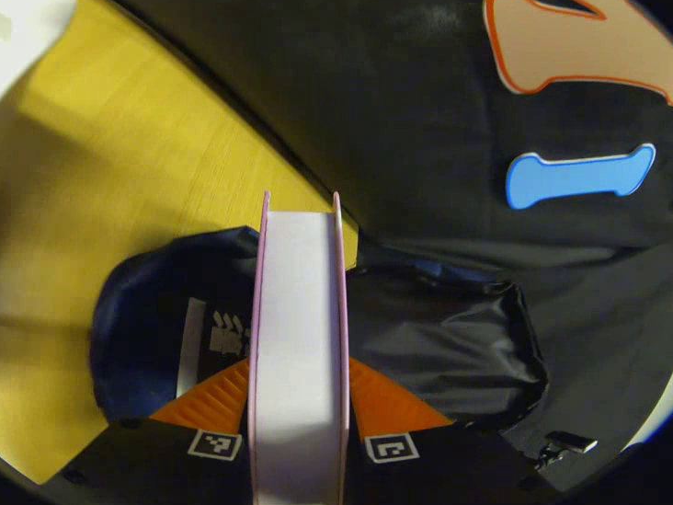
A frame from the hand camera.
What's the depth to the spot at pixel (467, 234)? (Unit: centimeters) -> Depth: 43.5 centimeters.
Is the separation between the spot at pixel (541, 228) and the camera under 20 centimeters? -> No.
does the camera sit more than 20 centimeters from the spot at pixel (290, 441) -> No.
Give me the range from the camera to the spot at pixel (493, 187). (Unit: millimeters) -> Its depth is about 332 millimeters.
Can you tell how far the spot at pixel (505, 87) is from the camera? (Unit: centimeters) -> Looks like 19.6 centimeters.
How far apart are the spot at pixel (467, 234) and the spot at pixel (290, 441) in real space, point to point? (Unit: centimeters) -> My estimate is 43.0 centimeters.
